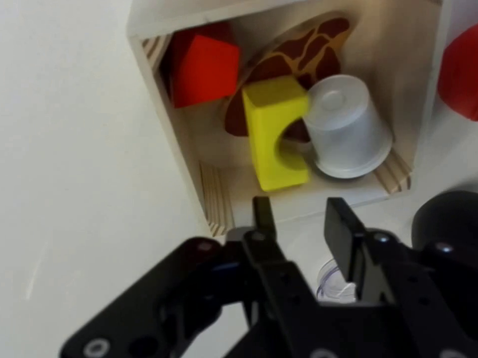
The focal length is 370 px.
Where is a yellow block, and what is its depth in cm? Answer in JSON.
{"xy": [268, 139], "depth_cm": 20.5}
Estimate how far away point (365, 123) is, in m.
0.196
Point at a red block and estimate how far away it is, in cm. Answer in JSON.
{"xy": [206, 69], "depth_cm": 17.2}
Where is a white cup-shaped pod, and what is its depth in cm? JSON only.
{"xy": [347, 129], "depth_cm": 19.6}
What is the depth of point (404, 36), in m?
0.185
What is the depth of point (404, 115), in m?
0.202
